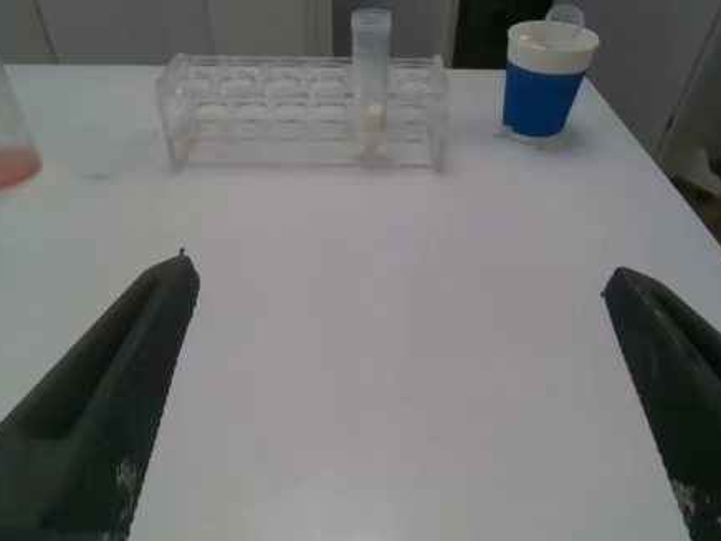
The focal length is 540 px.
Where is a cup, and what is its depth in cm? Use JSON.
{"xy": [549, 55], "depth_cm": 45.0}
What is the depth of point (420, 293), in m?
0.358
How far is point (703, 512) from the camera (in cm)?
8.4
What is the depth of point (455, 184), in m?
0.454
